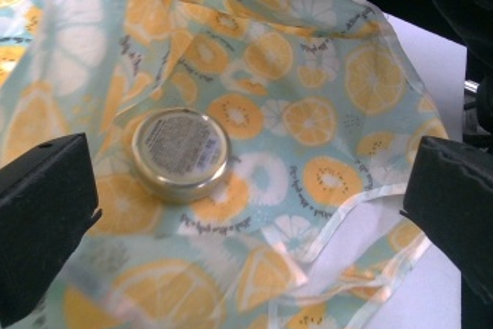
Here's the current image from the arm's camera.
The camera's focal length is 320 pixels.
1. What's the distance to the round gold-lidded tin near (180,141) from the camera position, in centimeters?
~21.9 centimeters
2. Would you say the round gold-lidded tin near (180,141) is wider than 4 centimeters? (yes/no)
yes
